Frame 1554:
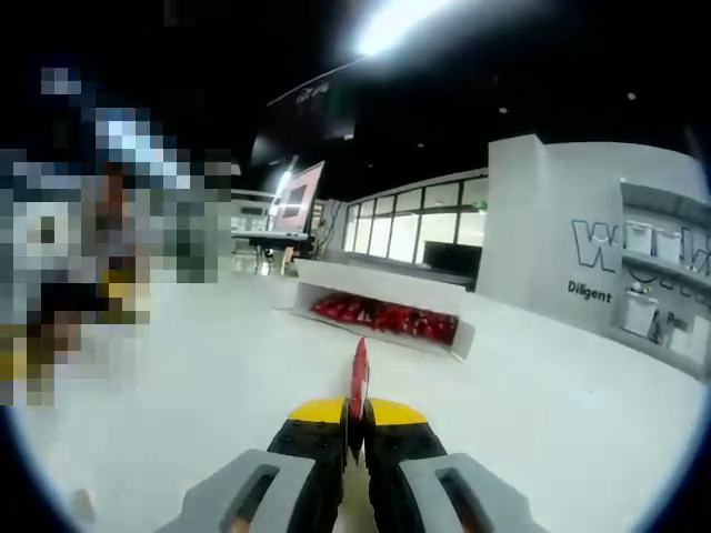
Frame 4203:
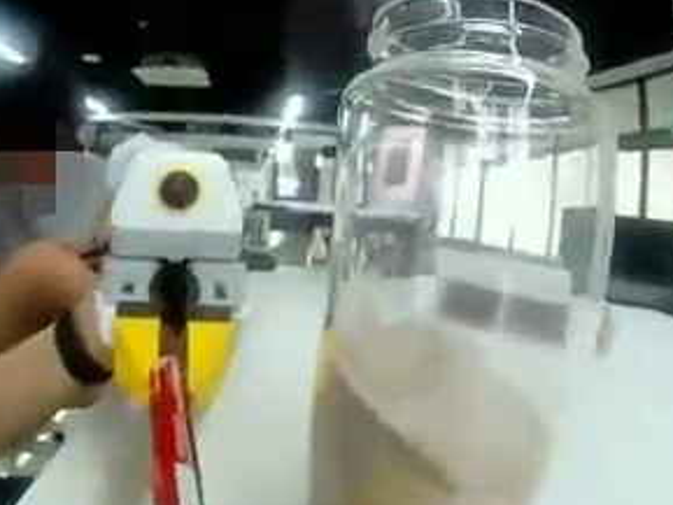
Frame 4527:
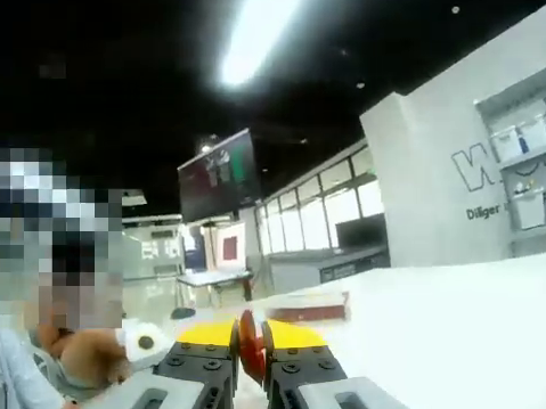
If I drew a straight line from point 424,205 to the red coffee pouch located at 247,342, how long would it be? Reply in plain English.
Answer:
Close to 2.77 m.
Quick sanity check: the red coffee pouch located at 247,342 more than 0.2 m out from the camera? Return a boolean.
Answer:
false
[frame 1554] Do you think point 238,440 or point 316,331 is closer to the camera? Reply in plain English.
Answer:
Point 238,440, I think.
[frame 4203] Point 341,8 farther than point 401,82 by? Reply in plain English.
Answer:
Something like 1.01 m.
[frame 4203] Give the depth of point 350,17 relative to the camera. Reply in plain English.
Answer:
It's roughly 1.10 m from the lens.
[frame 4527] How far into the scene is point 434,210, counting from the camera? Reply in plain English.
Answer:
About 2.19 m.
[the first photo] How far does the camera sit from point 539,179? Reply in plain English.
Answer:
It's 1.69 m away.
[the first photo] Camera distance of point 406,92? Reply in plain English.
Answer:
Roughly 1.80 m.
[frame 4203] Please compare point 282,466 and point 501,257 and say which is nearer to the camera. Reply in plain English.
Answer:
Point 501,257 is closer to the camera.
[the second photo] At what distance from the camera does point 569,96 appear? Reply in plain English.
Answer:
About 0.10 m.
